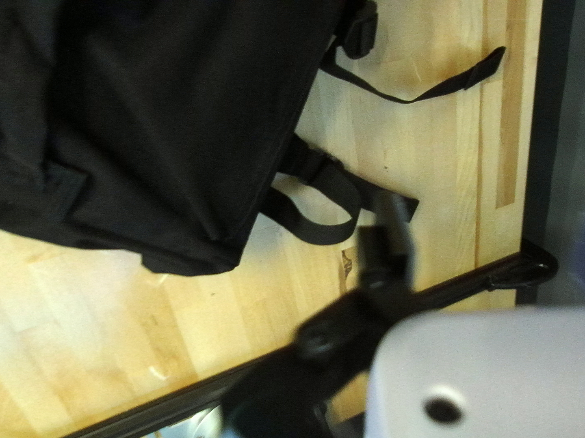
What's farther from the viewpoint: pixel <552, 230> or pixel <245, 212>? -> Pixel <552, 230>
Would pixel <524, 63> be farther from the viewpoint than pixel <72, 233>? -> Yes
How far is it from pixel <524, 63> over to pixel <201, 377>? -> Around 45 centimeters
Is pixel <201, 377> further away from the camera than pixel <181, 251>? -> Yes
